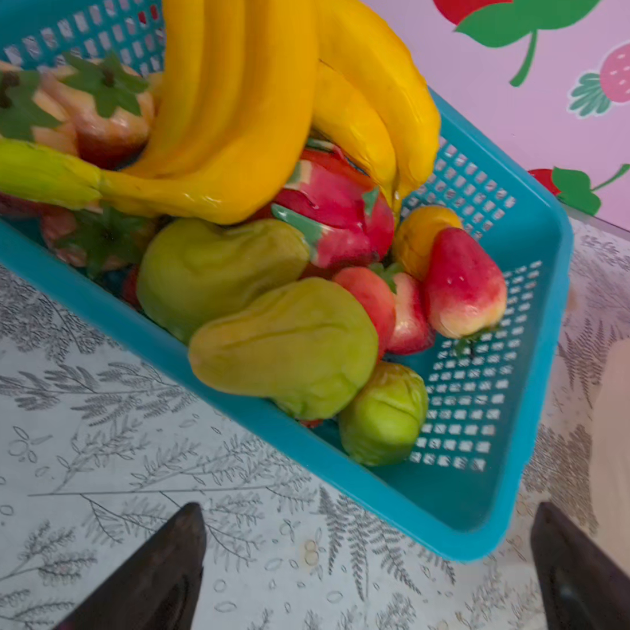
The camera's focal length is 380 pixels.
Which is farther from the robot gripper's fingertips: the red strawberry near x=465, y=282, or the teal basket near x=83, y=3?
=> the teal basket
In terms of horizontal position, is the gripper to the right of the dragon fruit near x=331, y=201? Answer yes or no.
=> yes
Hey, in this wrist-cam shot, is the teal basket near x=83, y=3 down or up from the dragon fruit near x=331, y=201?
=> up
